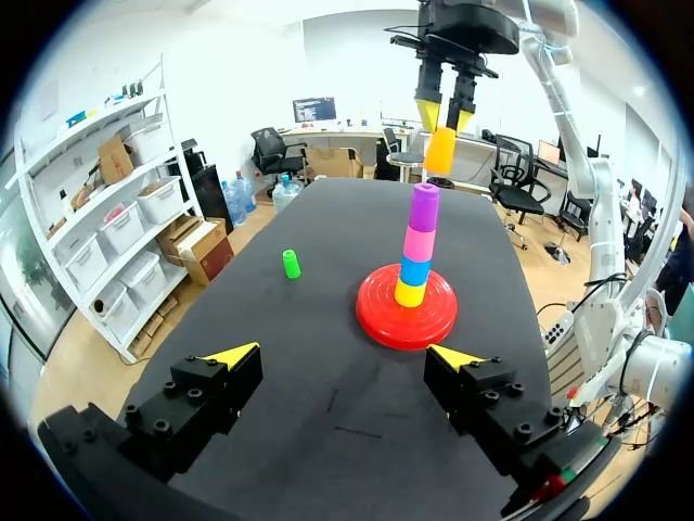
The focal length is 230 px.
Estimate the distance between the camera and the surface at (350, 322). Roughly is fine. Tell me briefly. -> I'd estimate 0.38 metres.
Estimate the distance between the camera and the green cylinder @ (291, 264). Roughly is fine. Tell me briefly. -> I'd estimate 0.45 metres.
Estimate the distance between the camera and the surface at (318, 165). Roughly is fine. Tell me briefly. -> I'd estimate 2.27 metres.
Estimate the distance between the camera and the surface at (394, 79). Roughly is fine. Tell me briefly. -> I'd estimate 2.11 metres.
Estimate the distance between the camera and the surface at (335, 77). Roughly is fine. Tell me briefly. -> I'd estimate 2.26 metres.
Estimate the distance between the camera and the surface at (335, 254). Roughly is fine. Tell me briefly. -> I'd estimate 0.53 metres.
